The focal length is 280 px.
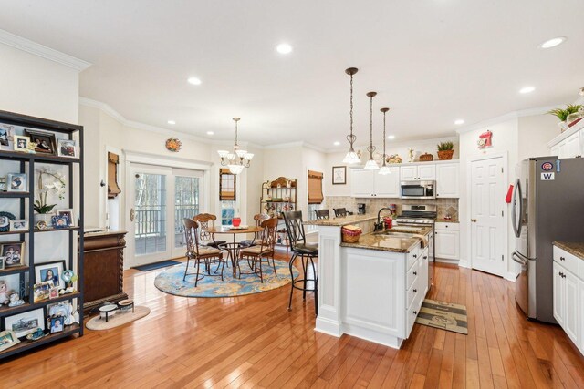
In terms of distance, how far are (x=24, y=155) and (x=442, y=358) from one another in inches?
153

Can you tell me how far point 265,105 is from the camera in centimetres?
416

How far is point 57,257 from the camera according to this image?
2.67 metres

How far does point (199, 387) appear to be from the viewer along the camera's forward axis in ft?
6.43

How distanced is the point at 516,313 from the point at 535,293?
374mm

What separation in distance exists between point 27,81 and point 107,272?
2.12 meters

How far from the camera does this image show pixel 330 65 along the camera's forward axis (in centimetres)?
288

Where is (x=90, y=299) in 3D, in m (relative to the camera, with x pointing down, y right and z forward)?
(1.20, -2.31, 3.17)

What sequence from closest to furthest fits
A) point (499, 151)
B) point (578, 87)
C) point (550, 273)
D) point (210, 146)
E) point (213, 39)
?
point (213, 39) → point (550, 273) → point (578, 87) → point (499, 151) → point (210, 146)

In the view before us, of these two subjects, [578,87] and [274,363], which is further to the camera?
[578,87]

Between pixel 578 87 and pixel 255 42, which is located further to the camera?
pixel 578 87

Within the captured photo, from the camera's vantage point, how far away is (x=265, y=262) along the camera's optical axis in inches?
224

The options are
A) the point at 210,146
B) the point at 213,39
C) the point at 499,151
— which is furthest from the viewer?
the point at 210,146

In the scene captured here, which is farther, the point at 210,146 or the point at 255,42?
the point at 210,146

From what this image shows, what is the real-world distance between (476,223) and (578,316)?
3.06m

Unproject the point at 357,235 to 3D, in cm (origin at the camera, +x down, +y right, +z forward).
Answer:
(40, 64, 270)

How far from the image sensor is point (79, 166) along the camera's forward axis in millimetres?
2709

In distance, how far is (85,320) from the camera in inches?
118

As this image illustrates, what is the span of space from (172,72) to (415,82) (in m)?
2.82

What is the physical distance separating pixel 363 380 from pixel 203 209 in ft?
17.2

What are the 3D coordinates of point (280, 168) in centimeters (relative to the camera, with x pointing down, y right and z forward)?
(-65, -29, 705)

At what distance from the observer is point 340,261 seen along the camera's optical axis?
8.81 feet

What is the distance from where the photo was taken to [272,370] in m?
2.16
